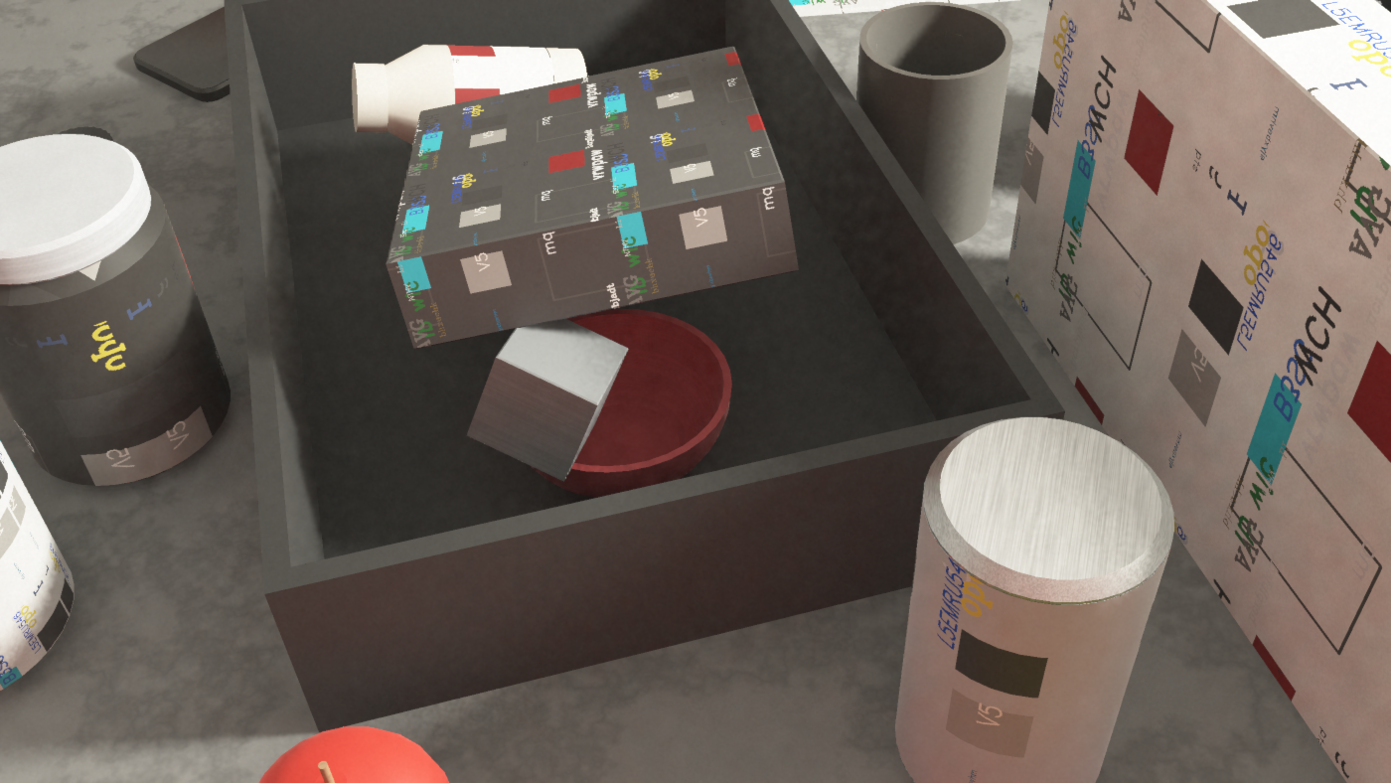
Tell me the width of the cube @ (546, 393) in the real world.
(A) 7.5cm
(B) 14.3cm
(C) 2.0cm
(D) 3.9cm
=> (D) 3.9cm
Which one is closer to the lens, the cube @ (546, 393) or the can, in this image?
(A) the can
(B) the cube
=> (A) the can
